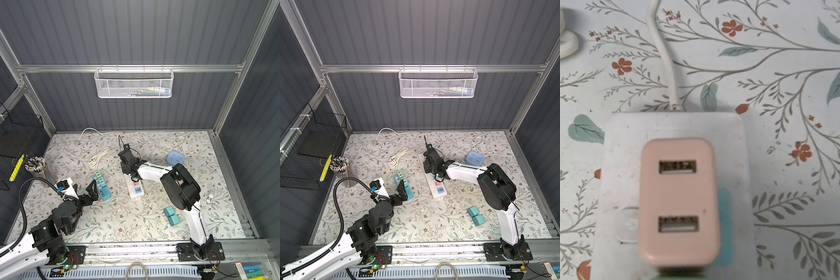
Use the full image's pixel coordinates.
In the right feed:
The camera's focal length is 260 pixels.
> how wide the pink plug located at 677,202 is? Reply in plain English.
My estimate is 25 millimeters.
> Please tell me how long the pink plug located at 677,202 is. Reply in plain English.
40 millimeters, roughly.
